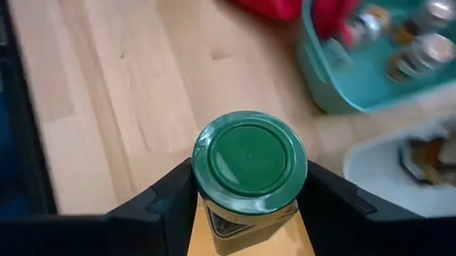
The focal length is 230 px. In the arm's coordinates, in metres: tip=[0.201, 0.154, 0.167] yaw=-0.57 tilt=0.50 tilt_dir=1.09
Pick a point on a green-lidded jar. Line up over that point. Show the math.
Green-lidded jar: at (249, 167)
Where the gripper would land: (249, 167)
Gap right in the image ≈ -0.001 m
Gap up in the image ≈ 0.000 m
Image right, in the arm's axes = (cos(yaw), sin(yaw)) = (cos(-0.57), sin(-0.57)) = (0.842, -0.540)
Image up, in the arm's axes = (-sin(yaw), cos(yaw)) = (0.540, 0.842)
Move = gap right * image right + gap up * image up = -0.001 * (0.842, -0.540) + 0.000 * (0.540, 0.842) = (-0.001, 0.001) m
Target = tip + move = (0.201, 0.154) + (-0.001, 0.001) = (0.200, 0.155) m
Distance to move = sqrt((-0.001)^2 + 0.001^2) = 0.001 m
Already lined up (within 0.02 m)? 0.001 < 0.02, so yes
